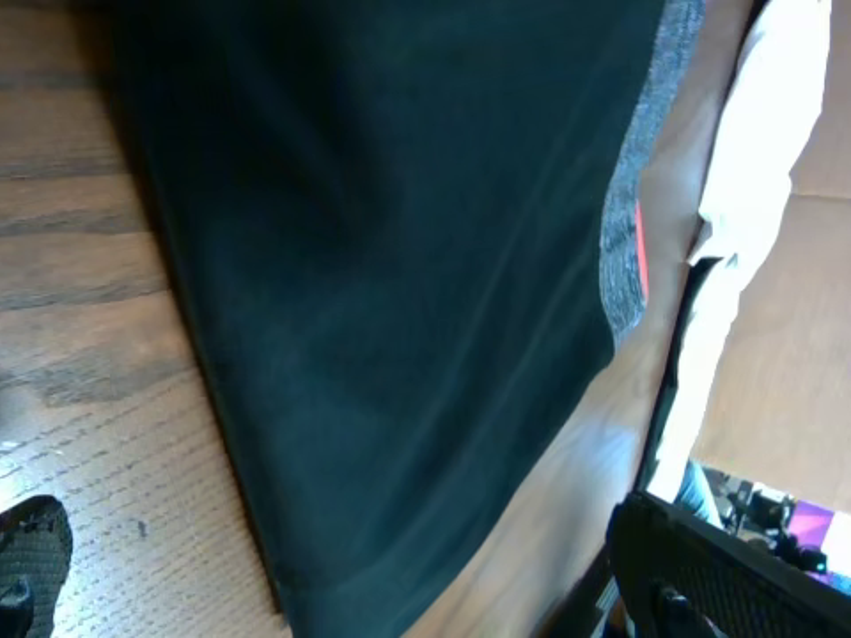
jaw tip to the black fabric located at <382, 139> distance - 3 in
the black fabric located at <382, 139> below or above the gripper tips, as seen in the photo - above
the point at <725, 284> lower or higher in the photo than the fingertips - higher
